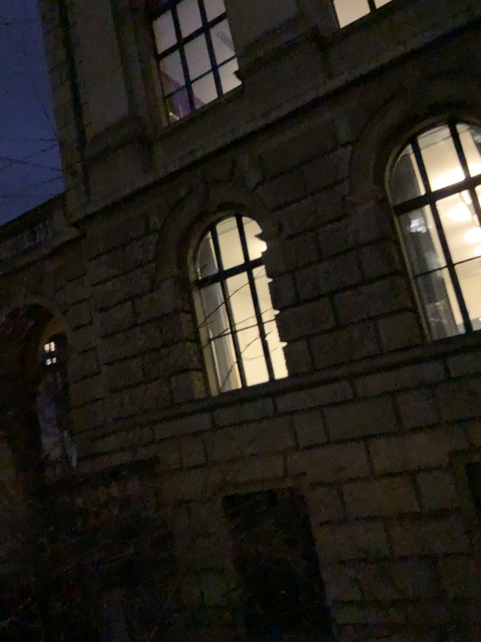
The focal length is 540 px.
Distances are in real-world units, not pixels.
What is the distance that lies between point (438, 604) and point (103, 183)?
1.59 metres

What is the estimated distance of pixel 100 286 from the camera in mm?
1340

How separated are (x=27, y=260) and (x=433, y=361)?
955mm

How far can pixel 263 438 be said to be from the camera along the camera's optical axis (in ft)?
4.73

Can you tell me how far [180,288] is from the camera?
112 centimetres

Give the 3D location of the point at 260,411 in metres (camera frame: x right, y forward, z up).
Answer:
(0.05, 1.27, -0.23)

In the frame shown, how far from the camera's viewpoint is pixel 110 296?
1.35 metres

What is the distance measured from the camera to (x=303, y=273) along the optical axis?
1.07 meters

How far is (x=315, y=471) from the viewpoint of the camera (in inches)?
53.1

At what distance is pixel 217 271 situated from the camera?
110 cm

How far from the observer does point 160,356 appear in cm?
123

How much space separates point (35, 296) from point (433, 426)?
1041 mm

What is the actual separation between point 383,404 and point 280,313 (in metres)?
0.31

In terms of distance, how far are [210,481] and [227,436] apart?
17cm

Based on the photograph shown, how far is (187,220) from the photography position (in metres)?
1.02

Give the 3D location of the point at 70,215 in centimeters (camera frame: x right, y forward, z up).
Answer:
(-40, 126, 23)

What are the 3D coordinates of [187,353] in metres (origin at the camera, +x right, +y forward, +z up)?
(-0.12, 1.21, -0.09)
